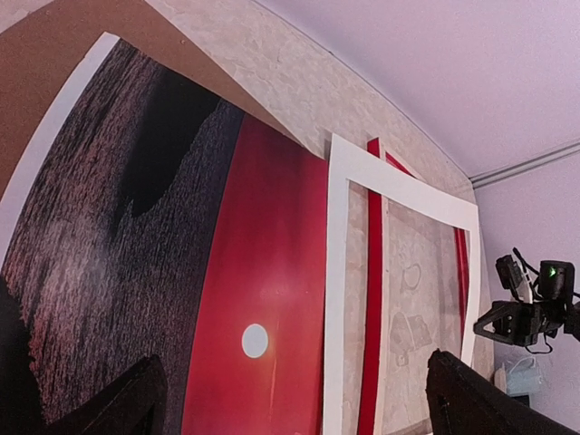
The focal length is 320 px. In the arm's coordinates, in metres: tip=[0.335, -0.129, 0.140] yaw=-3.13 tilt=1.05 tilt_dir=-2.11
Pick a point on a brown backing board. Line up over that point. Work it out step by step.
Brown backing board: pixel (45, 45)
Spot straight below the gripper: (162, 354)
Offset right in the image ≈ -0.138 m
Offset up in the image ≈ 0.202 m
Image right, in the arm's axes = (cos(yaw), sin(yaw)) = (cos(-3.13), sin(-3.13)) = (-1.000, -0.012)
Image up, in the arm's axes = (-sin(yaw), cos(yaw)) = (0.012, -1.000)
Move = offset right × image right + offset up × image up = -0.138 × (-1.000, -0.012) + 0.202 × (0.012, -1.000) = (0.140, -0.200) m
New position = tip + move = (0.335, -0.129) + (0.140, -0.200) = (0.475, -0.329) m
Length of the move = √(0.140² + (-0.200)²) = 0.244 m
Lined up to begin with (within 0.02 m)? 0.244 ≥ 0.02, so no
